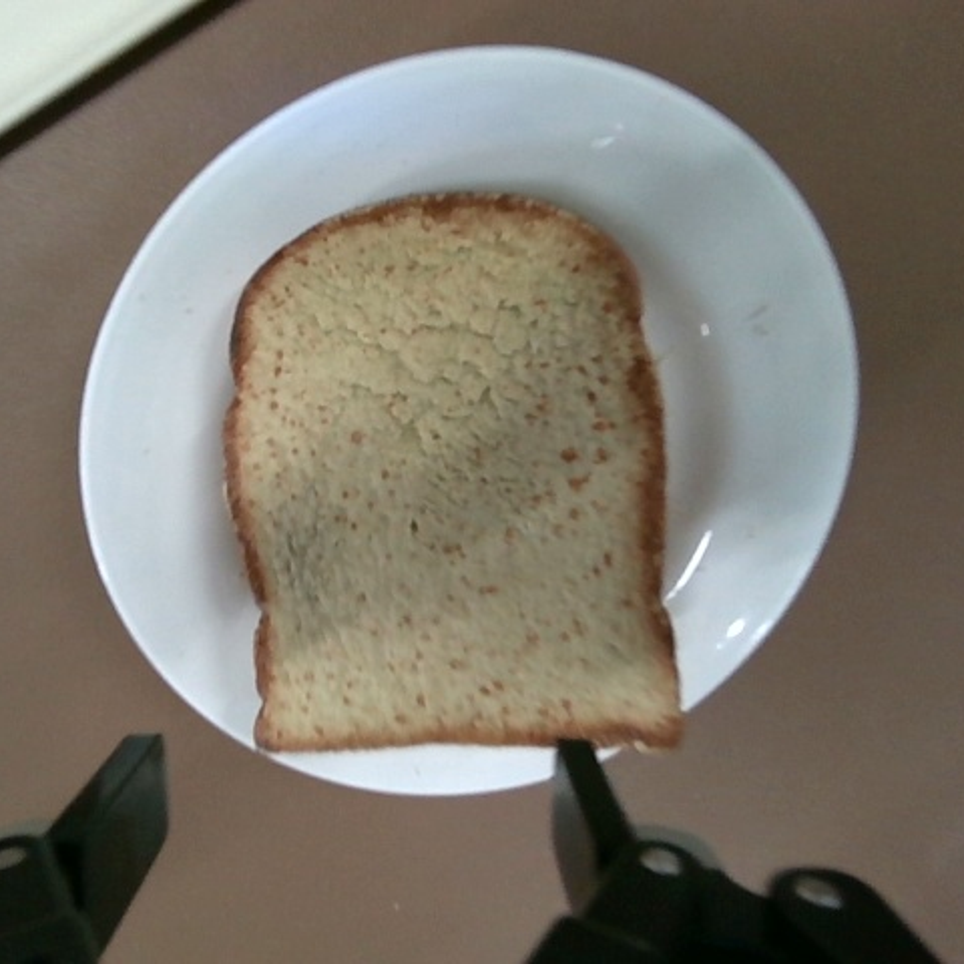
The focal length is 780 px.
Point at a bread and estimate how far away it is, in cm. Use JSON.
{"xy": [444, 456], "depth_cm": 19.4}
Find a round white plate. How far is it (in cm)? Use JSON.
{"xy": [748, 326], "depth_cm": 22.4}
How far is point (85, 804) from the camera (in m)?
0.125
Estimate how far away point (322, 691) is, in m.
0.206
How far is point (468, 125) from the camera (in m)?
0.188
